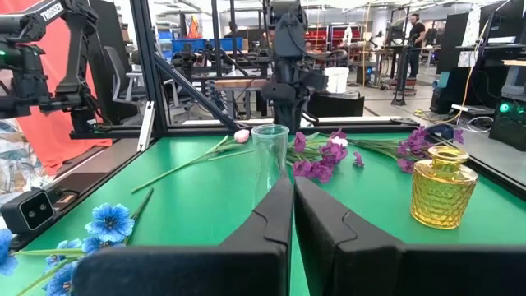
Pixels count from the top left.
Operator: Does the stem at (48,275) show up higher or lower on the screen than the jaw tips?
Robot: In the frame, the stem at (48,275) appears lower than the jaw tips.
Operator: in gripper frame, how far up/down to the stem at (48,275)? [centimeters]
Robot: Move the gripper 18.1cm down.
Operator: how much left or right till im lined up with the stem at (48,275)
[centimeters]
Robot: Something like 24.8cm to the left.
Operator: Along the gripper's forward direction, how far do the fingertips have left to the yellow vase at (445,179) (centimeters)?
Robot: About 19.9cm along the axis.
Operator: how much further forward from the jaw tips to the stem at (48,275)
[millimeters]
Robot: About 128mm along the axis.
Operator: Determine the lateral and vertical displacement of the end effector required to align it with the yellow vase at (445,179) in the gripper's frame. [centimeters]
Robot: Shift 21.7cm to the right and 9.9cm down.
